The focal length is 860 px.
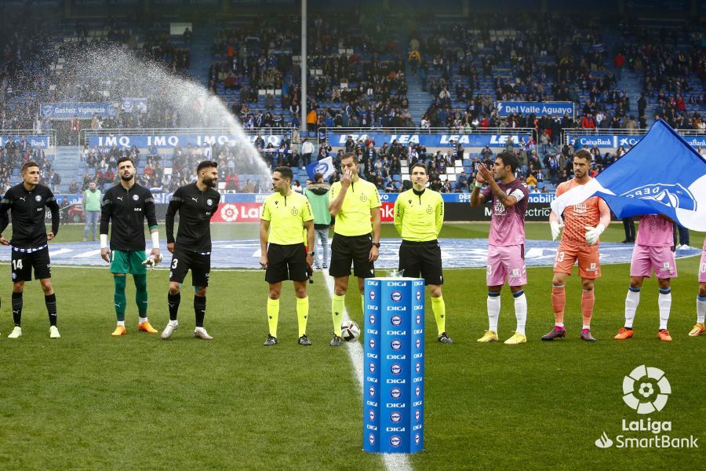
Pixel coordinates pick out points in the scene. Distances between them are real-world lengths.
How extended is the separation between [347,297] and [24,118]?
34452mm

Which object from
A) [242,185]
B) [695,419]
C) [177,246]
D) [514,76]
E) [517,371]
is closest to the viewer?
[695,419]

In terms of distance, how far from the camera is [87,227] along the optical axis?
27.5 meters

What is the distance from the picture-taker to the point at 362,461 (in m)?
5.72

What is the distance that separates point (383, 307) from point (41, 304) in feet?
29.6

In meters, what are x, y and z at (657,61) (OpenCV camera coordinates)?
(17.56, -10.01, 49.53)

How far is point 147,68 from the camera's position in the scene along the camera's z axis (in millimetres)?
46812

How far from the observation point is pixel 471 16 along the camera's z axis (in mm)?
53312

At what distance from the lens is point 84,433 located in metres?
6.34

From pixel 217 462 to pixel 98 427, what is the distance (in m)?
1.33

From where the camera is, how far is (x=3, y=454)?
5840 mm

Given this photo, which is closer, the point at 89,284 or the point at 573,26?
the point at 89,284

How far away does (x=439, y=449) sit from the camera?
596cm

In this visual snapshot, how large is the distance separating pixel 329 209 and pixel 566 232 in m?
2.85

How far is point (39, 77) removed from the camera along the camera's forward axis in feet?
152

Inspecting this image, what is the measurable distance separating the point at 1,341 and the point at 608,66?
4570cm

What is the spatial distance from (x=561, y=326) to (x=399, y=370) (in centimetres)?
494

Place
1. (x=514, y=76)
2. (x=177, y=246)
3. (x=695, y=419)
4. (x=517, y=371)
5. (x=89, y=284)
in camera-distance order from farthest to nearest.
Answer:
(x=514, y=76) > (x=89, y=284) > (x=177, y=246) > (x=517, y=371) > (x=695, y=419)

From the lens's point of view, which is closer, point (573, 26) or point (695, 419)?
point (695, 419)

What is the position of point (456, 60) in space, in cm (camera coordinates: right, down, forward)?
(590, -999, 4919)

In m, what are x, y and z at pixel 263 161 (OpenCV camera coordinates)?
(-4.07, -3.39, 39.34)

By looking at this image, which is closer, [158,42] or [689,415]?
[689,415]

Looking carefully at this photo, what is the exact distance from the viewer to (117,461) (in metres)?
5.70
